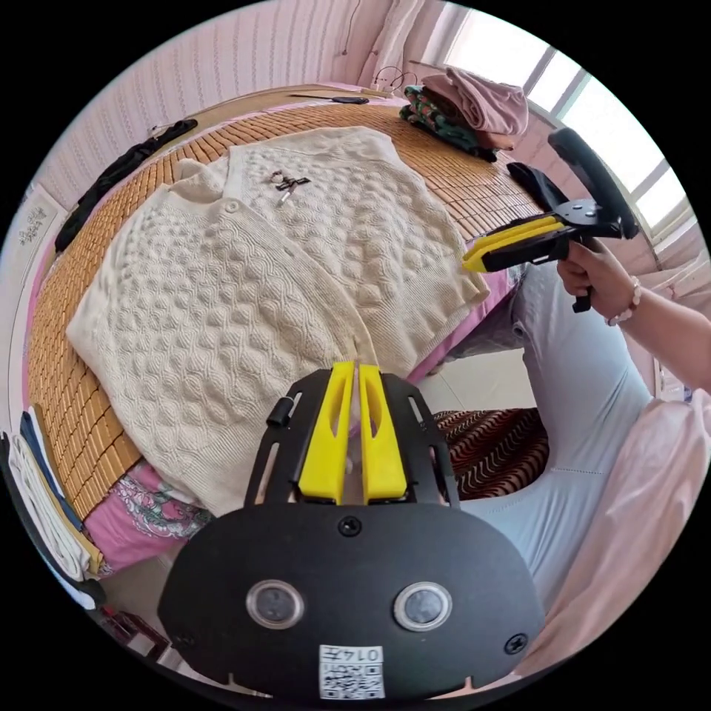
point (502, 212) depth estimate: 0.344 meters
distance between point (502, 212) and point (429, 541): 0.596 meters
depth reading for point (509, 374): 1.018 meters
Distance (point (378, 491), point (509, 374)): 1.287 meters
point (378, 491) camera range: 0.060 meters
point (429, 541) observed depth: 0.041 meters
distant one of point (216, 355), point (385, 181): Point (385, 181)
point (221, 204) depth estimate: 0.220 meters
